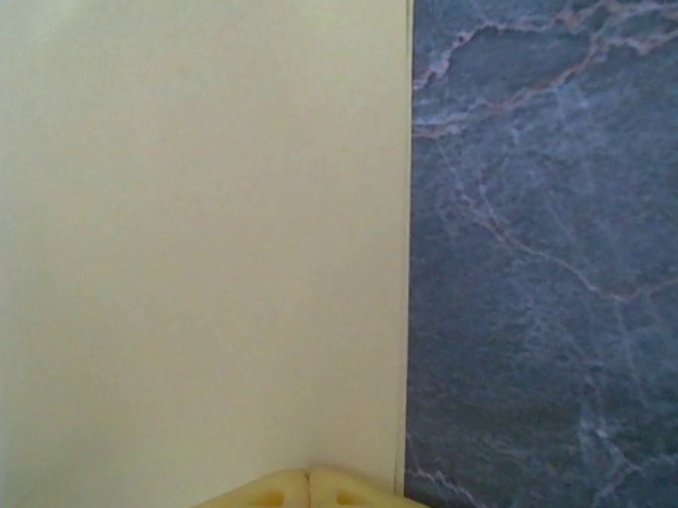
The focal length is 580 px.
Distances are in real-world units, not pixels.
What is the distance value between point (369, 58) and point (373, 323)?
0.094 ft

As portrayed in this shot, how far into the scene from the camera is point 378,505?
0.217ft

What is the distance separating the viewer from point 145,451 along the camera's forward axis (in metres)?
0.095

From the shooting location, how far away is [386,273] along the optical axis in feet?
0.206

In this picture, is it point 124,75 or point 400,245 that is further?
point 124,75

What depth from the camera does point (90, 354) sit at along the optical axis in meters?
0.102

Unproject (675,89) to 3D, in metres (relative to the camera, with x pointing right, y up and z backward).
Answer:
(0.026, 0.013, -0.046)

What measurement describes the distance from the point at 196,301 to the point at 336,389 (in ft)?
0.087

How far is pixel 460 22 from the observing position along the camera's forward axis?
5.5 centimetres

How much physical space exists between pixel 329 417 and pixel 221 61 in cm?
4.8

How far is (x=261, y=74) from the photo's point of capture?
0.072m

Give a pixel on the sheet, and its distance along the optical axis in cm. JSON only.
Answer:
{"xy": [192, 258], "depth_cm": 8.3}

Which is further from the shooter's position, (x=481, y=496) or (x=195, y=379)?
(x=195, y=379)

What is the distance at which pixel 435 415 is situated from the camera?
6.1 cm

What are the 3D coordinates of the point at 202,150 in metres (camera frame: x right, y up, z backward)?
(-0.019, 0.014, -0.079)

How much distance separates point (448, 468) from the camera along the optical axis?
0.197ft

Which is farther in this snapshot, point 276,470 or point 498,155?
point 276,470
